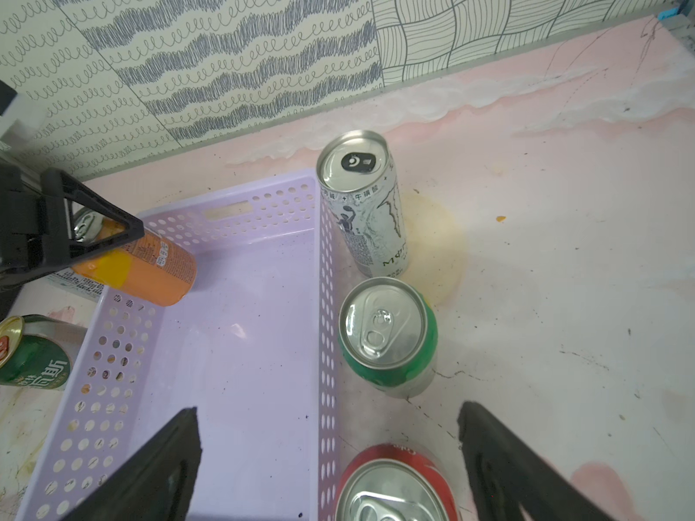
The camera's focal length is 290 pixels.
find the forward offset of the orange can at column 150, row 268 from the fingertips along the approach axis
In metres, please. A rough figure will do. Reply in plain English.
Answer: In the gripper's forward direction, the gap from the tips to the orange can at column 150, row 268 measures 0.20 metres.
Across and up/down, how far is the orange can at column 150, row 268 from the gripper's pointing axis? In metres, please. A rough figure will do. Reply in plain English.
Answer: To line the gripper up with the orange can at column 150, row 268 in its own frame, it should move 0.18 metres to the left and 0.06 metres down.
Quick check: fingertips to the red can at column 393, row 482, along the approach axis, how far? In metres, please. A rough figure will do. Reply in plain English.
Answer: To be level with the red can at column 393, row 482, the gripper must still advance 0.02 metres.
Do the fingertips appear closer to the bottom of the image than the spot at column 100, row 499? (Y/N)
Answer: N.
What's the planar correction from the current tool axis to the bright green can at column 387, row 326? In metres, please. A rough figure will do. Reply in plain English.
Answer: Aligning the claw with the bright green can at column 387, row 326 in the gripper's own frame takes 0.04 metres to the right and 0.03 metres down.
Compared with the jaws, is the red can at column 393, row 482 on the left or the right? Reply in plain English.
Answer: To line up with the red can at column 393, row 482, the gripper must shift right.
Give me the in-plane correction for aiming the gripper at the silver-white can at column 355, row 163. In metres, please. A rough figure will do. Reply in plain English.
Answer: Lining the jaws up with the silver-white can at column 355, row 163 requires a translation of 0.02 metres to the right and 0.05 metres up.
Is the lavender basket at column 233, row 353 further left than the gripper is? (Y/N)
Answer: Y
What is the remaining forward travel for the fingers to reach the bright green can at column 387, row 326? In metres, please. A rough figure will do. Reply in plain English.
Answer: In the gripper's forward direction, the gap from the tips to the bright green can at column 387, row 326 measures 0.08 metres.
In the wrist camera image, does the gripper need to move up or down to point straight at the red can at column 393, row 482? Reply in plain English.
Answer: In the wrist camera image, pointing straight at the red can at column 393, row 482 requires the gripper to move down.
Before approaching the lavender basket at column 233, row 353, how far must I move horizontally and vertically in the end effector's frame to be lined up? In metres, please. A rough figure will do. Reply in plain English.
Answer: In the gripper frame, pointing the fingers straight at the lavender basket at column 233, row 353 calls for a shift of 0.11 metres to the left and 0.15 metres down.
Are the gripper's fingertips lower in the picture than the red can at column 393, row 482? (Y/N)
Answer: N.
